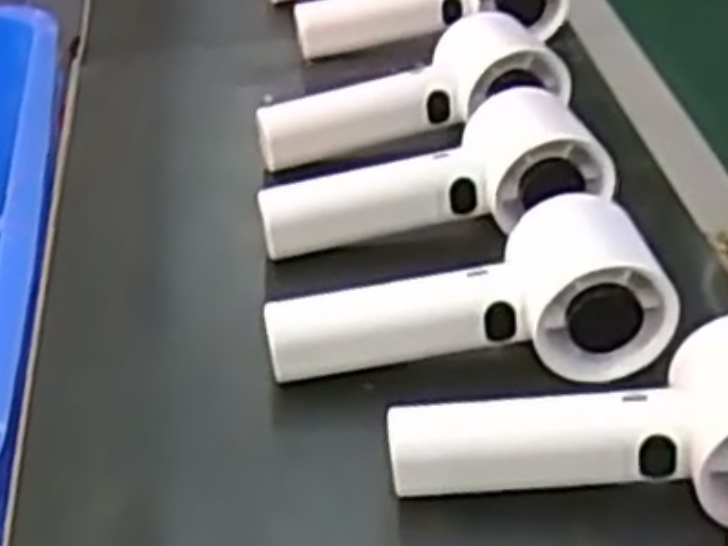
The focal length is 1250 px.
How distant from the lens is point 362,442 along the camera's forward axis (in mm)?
493

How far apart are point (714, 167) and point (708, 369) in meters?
0.283

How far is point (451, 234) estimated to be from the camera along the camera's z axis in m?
0.588

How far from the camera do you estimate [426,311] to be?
50.0 cm

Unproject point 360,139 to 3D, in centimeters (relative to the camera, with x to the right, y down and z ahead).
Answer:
(-0.2, -6.8, 63.9)

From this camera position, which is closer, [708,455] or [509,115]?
[708,455]

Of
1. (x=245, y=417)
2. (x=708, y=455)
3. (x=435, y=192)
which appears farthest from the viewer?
(x=435, y=192)

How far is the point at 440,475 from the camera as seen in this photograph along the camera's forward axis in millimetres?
448

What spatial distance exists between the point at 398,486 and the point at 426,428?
0.077 ft

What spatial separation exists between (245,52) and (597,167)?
0.285m

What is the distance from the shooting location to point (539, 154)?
56.8 centimetres

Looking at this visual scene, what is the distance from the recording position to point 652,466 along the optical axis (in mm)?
440

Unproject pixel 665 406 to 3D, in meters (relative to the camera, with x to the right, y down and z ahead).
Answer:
(0.104, 0.046, 0.440)

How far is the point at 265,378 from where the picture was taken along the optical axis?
51.9 centimetres

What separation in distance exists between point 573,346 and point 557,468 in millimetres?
73

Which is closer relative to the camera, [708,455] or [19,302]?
[708,455]

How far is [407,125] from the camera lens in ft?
2.138

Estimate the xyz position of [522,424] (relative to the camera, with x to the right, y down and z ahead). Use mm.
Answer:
(55, 53, 445)

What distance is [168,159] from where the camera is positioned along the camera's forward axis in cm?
70.9

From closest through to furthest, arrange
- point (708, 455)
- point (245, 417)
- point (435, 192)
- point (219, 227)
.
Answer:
1. point (708, 455)
2. point (245, 417)
3. point (435, 192)
4. point (219, 227)

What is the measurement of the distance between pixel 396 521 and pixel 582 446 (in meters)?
0.071

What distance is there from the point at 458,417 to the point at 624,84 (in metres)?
0.337
